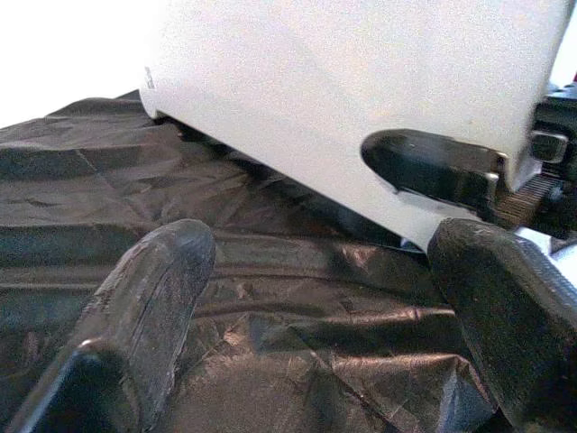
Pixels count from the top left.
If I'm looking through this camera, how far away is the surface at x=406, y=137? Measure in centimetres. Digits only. 16.7
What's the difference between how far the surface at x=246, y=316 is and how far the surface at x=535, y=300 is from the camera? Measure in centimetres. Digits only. 13.1
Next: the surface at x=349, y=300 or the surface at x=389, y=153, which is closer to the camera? surface at x=389, y=153
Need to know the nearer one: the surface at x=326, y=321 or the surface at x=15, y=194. surface at x=326, y=321
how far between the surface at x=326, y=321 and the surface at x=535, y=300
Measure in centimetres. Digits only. 13.4
